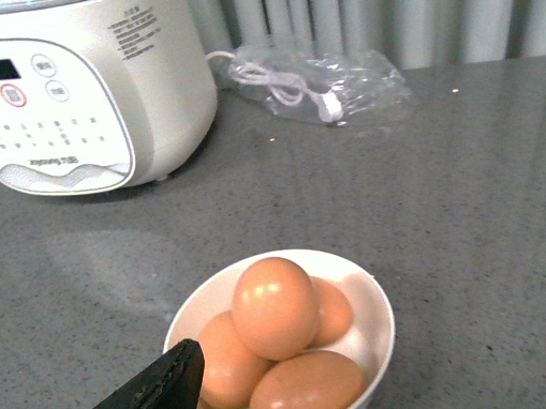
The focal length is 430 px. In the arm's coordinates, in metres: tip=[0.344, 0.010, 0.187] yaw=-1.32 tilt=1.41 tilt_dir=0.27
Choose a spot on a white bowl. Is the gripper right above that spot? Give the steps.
White bowl: pixel (366, 344)
Where the gripper would land: below the picture
Error right in the picture ~ -0.003 m
Error up in the picture ~ 0.092 m
Picture right, in the arm's axes = (cos(yaw), sin(yaw)) = (cos(-1.32), sin(-1.32)) = (0.248, -0.969)
Picture up, in the arm's axes = (-sin(yaw), cos(yaw)) = (0.969, 0.248)
Move = error right * picture right + error up * picture up = -0.003 * (0.248, -0.969) + 0.092 * (0.969, 0.248) = (0.088, 0.026) m
Goal = tip + move = (0.344, 0.010) + (0.088, 0.026) = (0.432, 0.036) m
Length of the move = sqrt(0.088**2 + 0.026**2) = 0.092 m
Lined up (within 0.02 m)? 0.092 >= 0.02, so no
